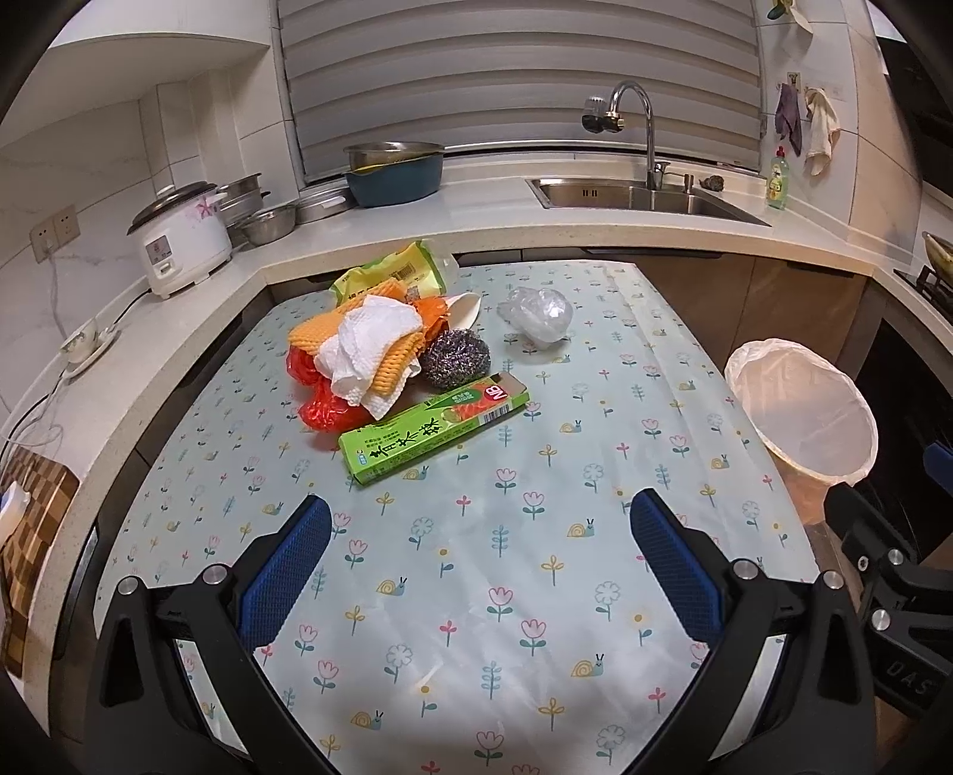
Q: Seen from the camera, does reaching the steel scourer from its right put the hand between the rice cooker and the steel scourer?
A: no
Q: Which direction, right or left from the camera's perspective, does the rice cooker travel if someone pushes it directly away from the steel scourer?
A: left
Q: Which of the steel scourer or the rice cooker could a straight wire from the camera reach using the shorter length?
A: the steel scourer
